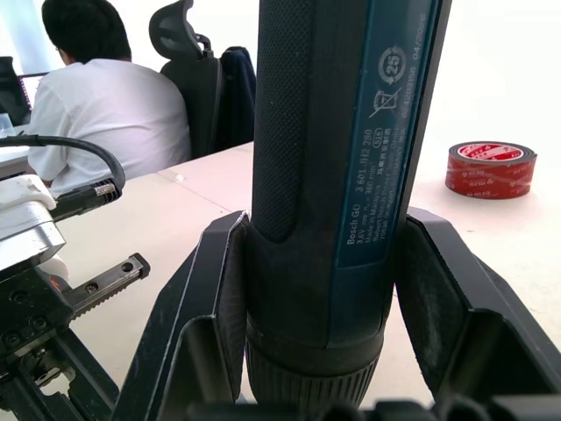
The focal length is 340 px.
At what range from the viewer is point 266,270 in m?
0.077

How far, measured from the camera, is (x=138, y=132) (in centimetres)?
92.0

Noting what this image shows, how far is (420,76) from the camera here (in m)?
0.061

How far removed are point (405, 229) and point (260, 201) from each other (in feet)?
0.108

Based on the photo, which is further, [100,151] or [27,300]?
[100,151]

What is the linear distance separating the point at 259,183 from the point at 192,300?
2.7 centimetres

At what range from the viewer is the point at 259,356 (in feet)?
0.287

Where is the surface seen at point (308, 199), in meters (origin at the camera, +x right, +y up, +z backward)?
(0.005, 0.002, -0.066)

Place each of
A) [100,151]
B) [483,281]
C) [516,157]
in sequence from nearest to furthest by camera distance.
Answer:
[483,281], [100,151], [516,157]

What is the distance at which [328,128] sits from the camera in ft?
0.200

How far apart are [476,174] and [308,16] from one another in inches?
16.51

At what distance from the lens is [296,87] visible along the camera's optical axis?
0.201 ft

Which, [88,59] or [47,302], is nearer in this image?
[47,302]

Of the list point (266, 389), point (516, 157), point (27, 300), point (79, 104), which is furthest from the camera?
point (79, 104)

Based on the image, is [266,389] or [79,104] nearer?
[266,389]

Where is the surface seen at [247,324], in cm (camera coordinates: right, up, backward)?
(-0.8, -3.0, -8.8)

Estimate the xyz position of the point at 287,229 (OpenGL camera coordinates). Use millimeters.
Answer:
(1, -4, -70)

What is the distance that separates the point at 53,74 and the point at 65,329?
0.996 m

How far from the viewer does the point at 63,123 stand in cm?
88.0

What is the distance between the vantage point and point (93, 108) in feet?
2.881

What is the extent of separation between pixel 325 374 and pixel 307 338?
0.44 inches

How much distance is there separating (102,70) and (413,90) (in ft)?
3.437

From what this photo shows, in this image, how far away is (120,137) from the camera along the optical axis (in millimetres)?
902
